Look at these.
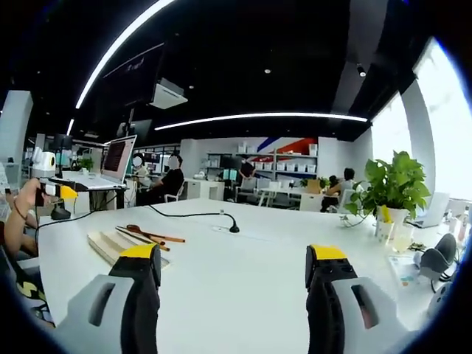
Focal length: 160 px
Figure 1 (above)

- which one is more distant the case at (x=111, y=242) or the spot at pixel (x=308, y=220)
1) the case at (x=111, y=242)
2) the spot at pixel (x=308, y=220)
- 2
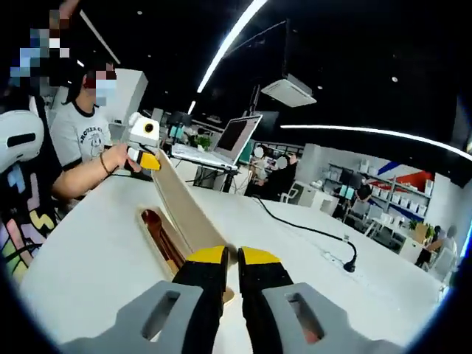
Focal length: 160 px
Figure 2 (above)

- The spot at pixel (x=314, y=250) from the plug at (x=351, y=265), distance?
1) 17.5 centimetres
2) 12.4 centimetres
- 2
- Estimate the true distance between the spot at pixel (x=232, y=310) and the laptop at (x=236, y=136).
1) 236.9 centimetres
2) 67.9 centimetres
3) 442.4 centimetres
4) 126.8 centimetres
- 2
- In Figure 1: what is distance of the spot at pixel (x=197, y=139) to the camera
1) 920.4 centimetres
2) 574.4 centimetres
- 2
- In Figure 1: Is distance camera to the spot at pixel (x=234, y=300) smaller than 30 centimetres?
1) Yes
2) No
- 1
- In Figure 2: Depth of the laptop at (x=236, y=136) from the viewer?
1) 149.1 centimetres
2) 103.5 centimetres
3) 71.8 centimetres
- 3
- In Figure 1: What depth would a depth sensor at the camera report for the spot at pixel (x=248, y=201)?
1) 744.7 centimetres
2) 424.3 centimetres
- 2
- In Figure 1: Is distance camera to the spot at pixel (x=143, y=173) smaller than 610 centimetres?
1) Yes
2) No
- 1
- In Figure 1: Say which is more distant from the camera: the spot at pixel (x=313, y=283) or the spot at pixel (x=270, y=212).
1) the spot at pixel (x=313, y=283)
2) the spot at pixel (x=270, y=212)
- 2
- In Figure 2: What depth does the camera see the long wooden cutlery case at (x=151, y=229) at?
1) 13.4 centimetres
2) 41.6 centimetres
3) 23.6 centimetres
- 3
